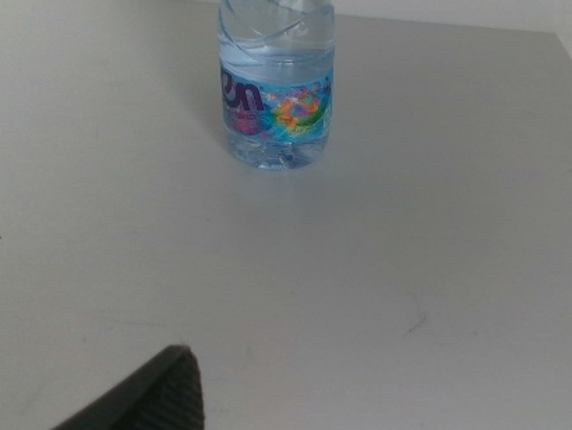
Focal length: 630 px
the bottle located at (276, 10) lateral side relative to the gripper - Left
gripper advance to level with the bottle - 24.0 cm
